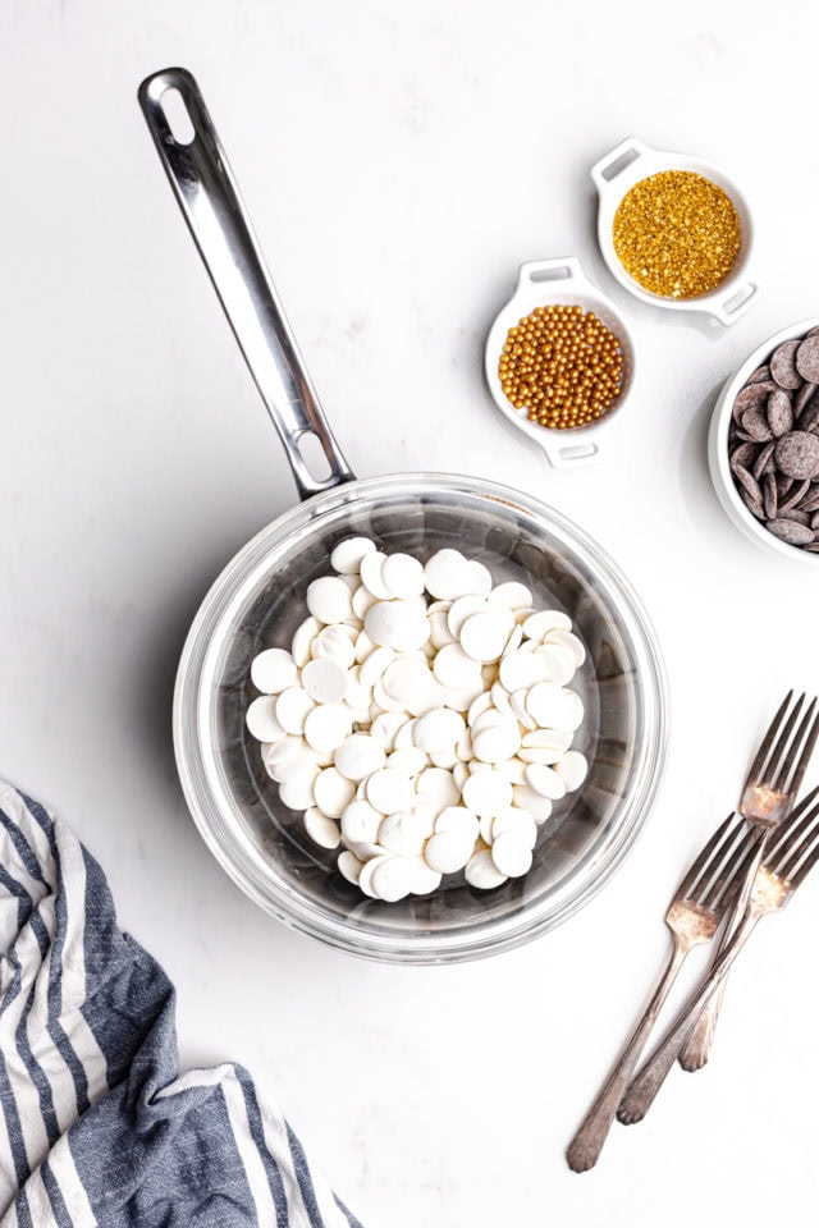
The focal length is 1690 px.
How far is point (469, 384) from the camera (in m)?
0.779
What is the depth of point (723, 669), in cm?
77.9
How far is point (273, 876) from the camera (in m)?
0.692
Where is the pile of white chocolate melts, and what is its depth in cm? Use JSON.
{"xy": [421, 719], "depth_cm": 68.3}
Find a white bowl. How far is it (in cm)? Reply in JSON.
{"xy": [571, 294], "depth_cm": 76.1}
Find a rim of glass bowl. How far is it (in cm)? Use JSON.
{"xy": [207, 754], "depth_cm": 68.6}
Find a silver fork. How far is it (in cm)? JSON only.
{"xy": [686, 935], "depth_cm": 76.3}
